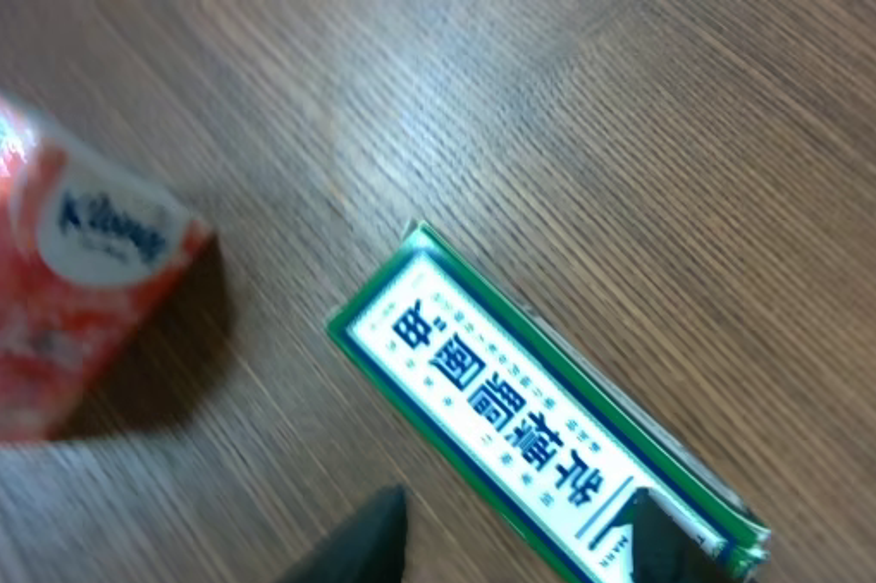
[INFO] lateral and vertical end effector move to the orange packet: Left 9.3 centimetres and up 3.5 centimetres.
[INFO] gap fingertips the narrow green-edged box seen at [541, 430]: 2.1 centimetres.
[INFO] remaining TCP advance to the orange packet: 4.2 centimetres.
